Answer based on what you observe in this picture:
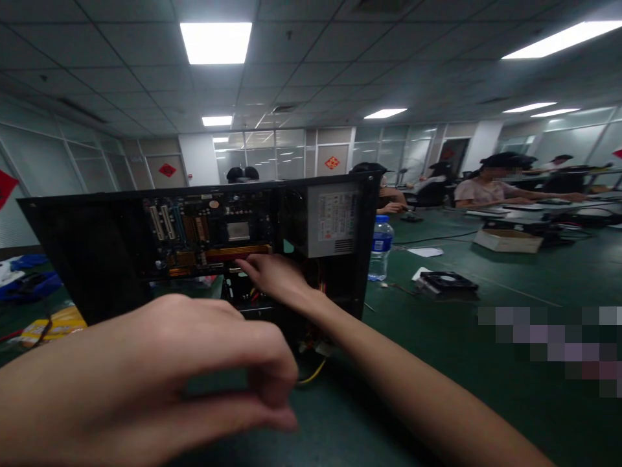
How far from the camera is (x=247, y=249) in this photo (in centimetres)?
40.7

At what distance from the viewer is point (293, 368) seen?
9.0cm

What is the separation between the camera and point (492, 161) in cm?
246.2

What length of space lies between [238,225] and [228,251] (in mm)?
74

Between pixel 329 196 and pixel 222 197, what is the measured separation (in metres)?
0.20

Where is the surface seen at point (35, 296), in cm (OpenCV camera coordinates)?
(-68.4, 21.5, 32.3)

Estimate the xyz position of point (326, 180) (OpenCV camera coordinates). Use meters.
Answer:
(0.015, -0.087, 0.266)

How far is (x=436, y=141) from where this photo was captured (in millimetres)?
9243

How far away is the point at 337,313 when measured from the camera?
11.13 inches

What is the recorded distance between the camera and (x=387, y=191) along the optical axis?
1.75m

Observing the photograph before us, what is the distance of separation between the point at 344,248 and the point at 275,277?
117 mm

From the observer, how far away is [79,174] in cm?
241.8

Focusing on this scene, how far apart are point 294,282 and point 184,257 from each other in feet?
0.78

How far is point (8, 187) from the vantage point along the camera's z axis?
1364mm

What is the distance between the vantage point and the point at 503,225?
1137 millimetres

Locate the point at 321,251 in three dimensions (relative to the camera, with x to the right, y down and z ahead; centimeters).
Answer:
(1.1, 3.6, 31.6)
